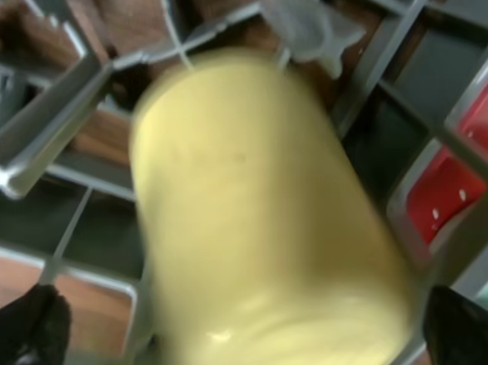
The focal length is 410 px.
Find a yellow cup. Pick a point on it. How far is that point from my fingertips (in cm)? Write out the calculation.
Where the fingertips would meet: at (242, 307), depth ≈ 9.5 cm
Yellow cup: at (284, 291), depth ≈ 7.8 cm
Ahead = object depth - fingertip depth = 7.8 - 9.5 = -1.7 cm
Right of the fingertips ≈ 0.8 cm
Down from the fingertips ≈ -0.9 cm
Straight-line distance = sqrt(ahead^2 + right^2 + down^2) = sqrt((-1.7)^2 + 0.8^2 + (-0.9)^2) = 2.1 cm
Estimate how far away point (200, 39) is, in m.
0.136
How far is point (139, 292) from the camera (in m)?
0.140
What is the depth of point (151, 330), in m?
0.131
